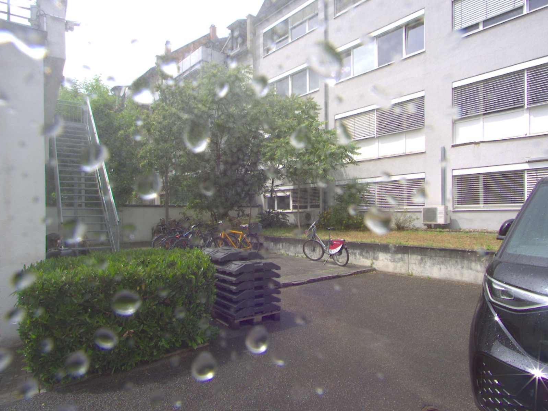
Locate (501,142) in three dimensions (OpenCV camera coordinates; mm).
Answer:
(7526, -1985, 11529)

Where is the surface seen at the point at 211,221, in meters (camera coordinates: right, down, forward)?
(-3.30, 0.80, 17.65)

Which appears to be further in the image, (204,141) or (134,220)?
(134,220)

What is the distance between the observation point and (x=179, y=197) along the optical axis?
17.7 m

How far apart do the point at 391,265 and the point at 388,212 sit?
6.44 metres

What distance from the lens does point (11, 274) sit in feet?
13.8

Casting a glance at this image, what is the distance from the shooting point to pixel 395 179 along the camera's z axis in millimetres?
14218

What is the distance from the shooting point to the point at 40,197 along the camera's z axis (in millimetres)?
4435

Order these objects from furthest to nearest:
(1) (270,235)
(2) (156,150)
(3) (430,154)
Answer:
(3) (430,154), (1) (270,235), (2) (156,150)

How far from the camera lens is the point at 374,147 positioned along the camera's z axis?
1515 cm

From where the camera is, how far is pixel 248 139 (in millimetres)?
13264

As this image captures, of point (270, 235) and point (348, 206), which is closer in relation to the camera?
point (270, 235)

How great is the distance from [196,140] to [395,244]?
785cm

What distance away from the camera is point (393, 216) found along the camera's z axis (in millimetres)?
14245

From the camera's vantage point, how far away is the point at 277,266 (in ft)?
29.1

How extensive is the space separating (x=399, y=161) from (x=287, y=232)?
5.49 metres

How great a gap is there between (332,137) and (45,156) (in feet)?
35.9

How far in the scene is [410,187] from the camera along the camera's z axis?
13.8 metres

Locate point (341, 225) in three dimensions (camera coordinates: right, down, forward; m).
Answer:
(2.69, 0.77, 13.55)

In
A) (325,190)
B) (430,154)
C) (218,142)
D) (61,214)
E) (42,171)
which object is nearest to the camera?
(42,171)

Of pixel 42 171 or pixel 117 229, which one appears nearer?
pixel 42 171

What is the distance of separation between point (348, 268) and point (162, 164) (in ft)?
22.7

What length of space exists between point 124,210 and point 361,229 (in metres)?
10.8
